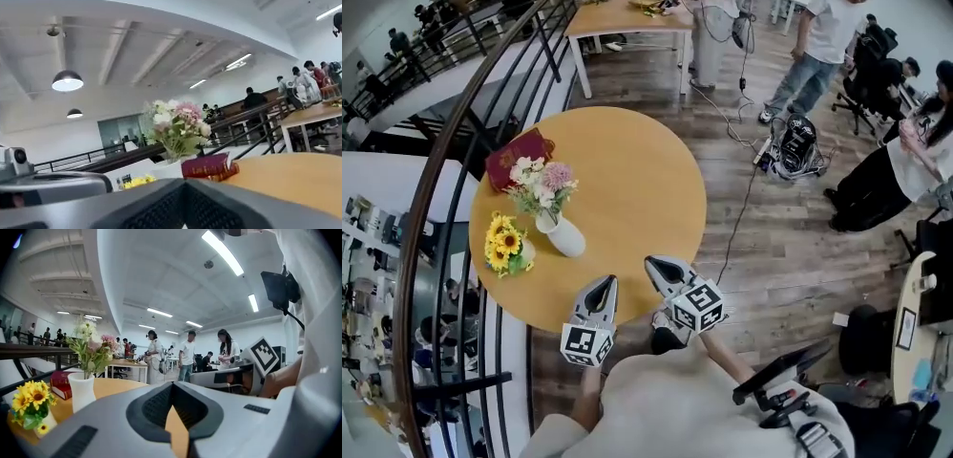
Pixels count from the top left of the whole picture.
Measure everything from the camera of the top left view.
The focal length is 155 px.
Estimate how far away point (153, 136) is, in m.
0.35
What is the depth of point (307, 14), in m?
3.85
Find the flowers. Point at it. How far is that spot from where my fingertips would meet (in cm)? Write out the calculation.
Where the fingertips would meet: at (176, 176), depth ≈ 10.7 cm
Flowers: at (177, 121), depth ≈ 34.9 cm
Forward = object depth − fingertip depth = 34.9 − 10.7 = 24.2 cm
Right of the fingertips ≈ -1.2 cm
Down from the fingertips ≈ -1.0 cm
Straight-line distance = √(forward² + right² + down²) = √(24.2² + (-1.2)² + (-1.0)²) = 24.3 cm
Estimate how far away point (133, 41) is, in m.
3.89
